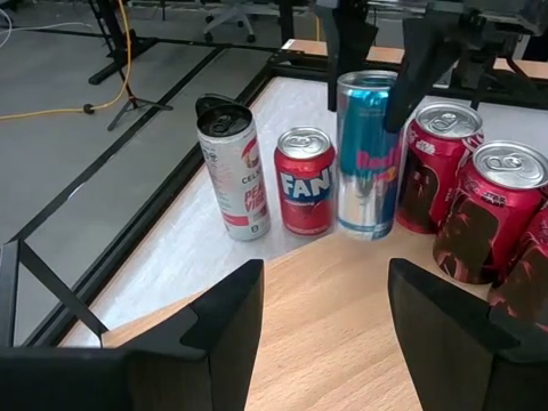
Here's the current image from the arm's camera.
How far away from the viewer does the spot at (363,83) sit? -> 26.9 cm
depth from camera for the spot at (148,123) -> 232.0 cm
How far is the spot at (256,172) from me, looking through this camera? -> 38.8 cm
